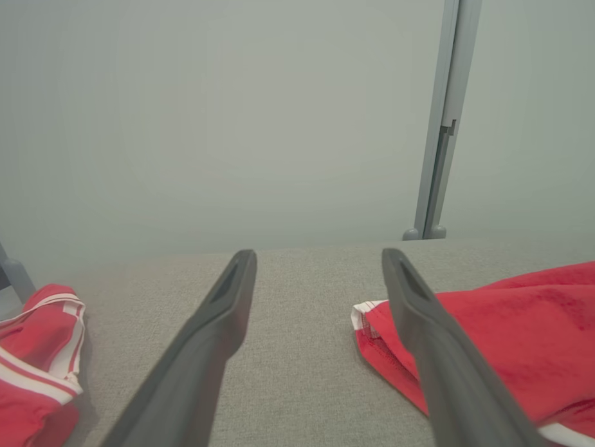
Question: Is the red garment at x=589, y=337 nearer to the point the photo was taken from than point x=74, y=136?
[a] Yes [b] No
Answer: [a] Yes

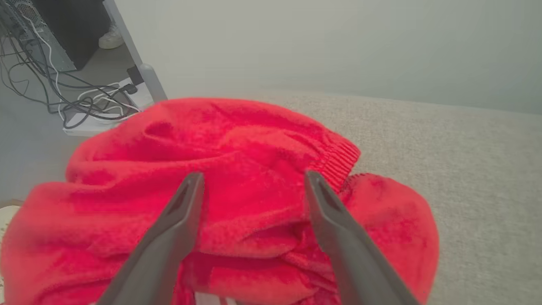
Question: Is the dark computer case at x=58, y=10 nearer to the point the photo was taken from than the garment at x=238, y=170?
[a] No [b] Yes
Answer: [a] No

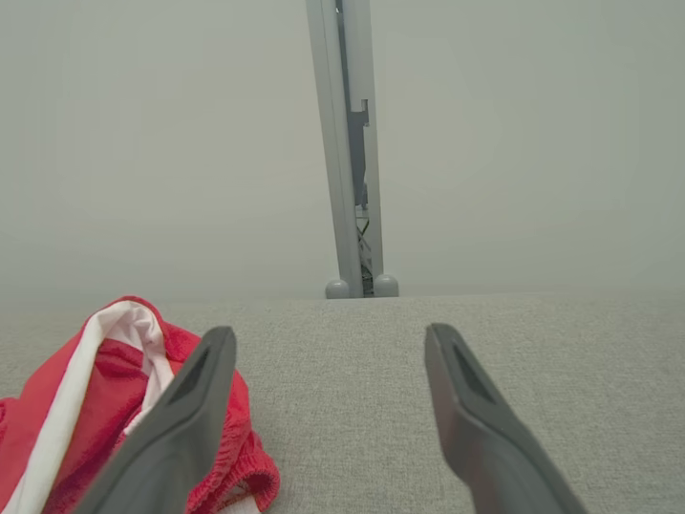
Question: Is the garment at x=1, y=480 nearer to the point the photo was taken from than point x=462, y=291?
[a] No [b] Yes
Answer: [b] Yes

